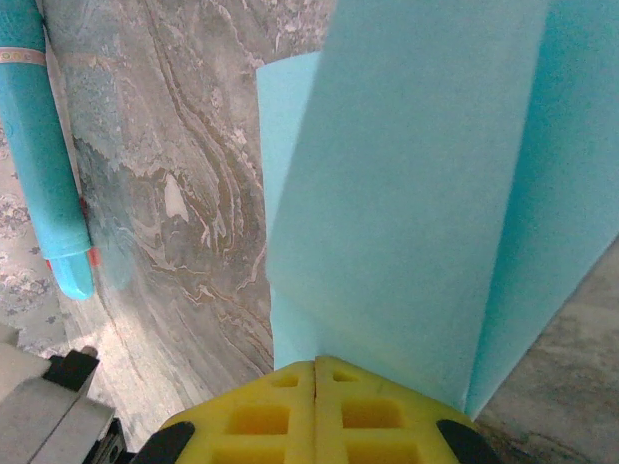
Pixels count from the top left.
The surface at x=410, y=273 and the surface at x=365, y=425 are 30 mm apart.
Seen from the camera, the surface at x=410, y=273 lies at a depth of 70 mm.
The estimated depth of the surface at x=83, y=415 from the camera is 94 mm.
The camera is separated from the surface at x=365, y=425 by 73 mm.
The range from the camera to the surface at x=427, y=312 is 69 mm.
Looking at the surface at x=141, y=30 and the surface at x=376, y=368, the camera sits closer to the surface at x=376, y=368.
